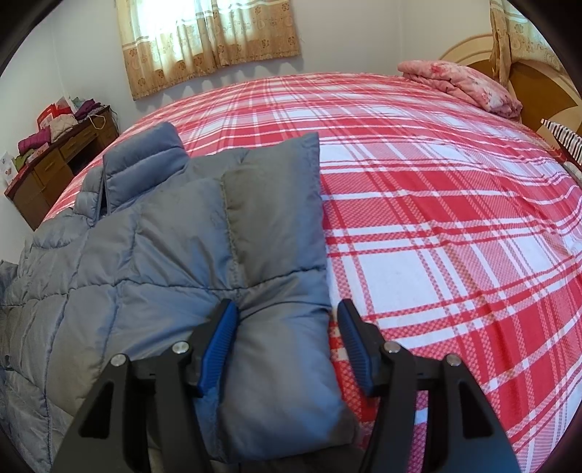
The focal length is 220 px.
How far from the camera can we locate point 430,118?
29.4 cm

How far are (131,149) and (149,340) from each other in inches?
8.02

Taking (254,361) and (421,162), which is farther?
(421,162)

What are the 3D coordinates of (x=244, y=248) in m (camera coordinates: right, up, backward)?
(-0.022, 0.000, -0.121)

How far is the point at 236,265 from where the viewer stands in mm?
120

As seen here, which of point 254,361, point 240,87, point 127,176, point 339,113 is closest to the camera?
point 254,361

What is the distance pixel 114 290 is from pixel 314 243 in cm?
12.4

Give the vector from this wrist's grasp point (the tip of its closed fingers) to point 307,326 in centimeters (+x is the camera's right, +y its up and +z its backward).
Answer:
(0.9, 0.1, 3.2)

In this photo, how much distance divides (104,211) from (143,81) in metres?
1.914

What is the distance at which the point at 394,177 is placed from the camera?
184 millimetres

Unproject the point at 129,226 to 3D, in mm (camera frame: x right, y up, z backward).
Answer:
(-111, 15, -131)

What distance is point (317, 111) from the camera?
331mm

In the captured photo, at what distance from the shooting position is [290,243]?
11.5 centimetres

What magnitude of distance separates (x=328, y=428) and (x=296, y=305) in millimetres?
59

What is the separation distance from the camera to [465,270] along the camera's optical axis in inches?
4.46

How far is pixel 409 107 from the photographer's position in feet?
1.113

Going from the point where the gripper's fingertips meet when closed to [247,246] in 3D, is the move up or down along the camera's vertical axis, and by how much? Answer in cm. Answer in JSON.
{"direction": "up", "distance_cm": 3.7}

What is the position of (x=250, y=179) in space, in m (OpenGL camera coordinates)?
(-0.022, 0.043, -0.136)

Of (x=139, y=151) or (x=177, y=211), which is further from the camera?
(x=139, y=151)

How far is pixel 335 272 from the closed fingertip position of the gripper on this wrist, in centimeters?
3.7

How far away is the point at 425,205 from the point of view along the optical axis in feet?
0.512

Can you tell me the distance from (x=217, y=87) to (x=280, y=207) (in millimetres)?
1917

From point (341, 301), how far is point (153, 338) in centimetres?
9.6

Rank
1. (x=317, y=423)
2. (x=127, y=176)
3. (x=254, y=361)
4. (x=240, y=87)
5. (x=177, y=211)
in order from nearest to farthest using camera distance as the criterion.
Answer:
(x=317, y=423), (x=254, y=361), (x=177, y=211), (x=127, y=176), (x=240, y=87)

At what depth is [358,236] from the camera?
0.146 m

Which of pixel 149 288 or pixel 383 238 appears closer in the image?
pixel 149 288

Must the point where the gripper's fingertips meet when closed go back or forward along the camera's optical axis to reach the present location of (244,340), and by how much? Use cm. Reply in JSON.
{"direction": "back", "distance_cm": 3.2}
